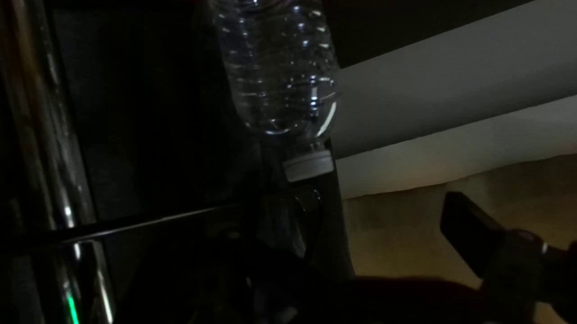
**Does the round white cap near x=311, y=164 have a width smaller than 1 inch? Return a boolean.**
true

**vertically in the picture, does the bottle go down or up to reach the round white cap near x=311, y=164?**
down

